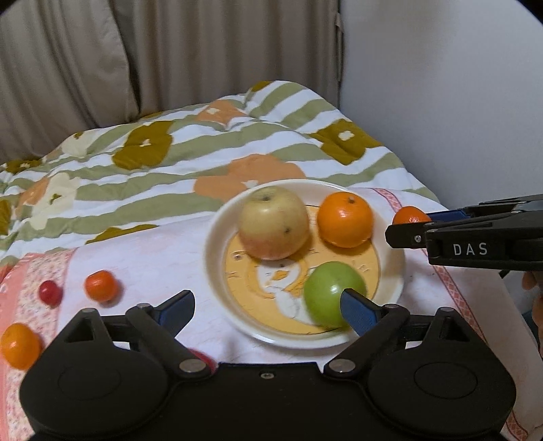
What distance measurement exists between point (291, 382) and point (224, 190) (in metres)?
0.589

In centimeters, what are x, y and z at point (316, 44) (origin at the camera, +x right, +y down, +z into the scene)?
(25.5, -97.2, 99.9)

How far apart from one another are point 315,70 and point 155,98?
828mm

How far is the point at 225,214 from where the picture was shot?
0.268 m

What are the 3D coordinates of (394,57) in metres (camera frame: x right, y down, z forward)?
(0.492, -0.685, 0.697)

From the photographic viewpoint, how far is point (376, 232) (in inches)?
10.21

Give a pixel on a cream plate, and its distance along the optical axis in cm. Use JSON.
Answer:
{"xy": [217, 271], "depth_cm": 23.8}

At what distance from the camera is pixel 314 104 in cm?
86.1

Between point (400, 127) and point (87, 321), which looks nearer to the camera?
point (87, 321)

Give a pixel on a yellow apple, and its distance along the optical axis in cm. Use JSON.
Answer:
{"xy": [273, 222], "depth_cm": 22.0}

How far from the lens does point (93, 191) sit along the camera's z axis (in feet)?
2.138

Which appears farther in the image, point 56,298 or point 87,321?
point 56,298

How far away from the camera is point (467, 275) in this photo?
228 millimetres

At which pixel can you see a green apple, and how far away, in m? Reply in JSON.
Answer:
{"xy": [331, 291], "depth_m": 0.184}

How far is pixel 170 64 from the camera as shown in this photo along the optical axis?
91.6 centimetres

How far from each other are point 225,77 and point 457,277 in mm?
1245

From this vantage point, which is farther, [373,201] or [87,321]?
[373,201]

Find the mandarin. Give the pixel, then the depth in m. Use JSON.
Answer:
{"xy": [409, 215], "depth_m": 0.175}

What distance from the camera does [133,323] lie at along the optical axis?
0.082 m

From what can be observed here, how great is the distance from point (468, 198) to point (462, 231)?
2.487ft

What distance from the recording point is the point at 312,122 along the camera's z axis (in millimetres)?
846
